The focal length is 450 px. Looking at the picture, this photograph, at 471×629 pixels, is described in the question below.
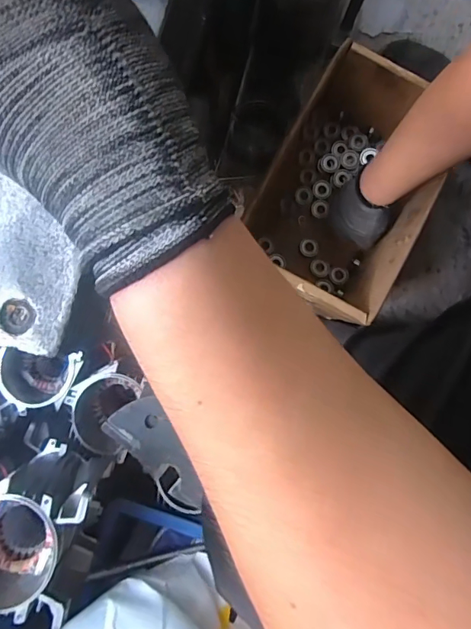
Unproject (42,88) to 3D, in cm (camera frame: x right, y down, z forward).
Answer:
(-5.2, -6.1, 11.0)

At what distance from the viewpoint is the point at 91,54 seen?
108 mm

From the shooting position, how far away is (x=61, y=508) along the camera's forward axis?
1.568 feet

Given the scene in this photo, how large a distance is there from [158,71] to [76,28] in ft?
0.080

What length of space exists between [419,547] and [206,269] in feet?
0.388

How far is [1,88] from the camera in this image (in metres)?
0.111

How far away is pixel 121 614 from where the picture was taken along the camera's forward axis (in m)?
0.514

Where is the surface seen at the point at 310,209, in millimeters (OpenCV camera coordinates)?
(119, -173, 694)

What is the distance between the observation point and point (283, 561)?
0.549 ft

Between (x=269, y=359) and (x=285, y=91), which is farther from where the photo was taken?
(x=285, y=91)

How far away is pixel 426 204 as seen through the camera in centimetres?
54.0

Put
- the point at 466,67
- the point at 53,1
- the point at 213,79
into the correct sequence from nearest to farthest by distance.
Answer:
the point at 53,1 → the point at 466,67 → the point at 213,79

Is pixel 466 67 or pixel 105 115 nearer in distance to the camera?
pixel 105 115

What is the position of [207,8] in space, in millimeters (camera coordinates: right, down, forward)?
(-36, -391, 501)

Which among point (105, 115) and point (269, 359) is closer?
point (105, 115)

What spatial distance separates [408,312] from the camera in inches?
28.20

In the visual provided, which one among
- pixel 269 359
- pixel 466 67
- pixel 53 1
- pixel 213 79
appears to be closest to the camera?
pixel 53 1

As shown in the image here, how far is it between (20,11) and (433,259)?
2.406 feet

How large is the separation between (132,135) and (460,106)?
365mm

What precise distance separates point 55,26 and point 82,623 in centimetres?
56.0

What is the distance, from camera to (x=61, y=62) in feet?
0.352

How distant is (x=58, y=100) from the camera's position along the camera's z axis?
11.1 centimetres

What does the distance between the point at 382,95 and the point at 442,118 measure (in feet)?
0.740
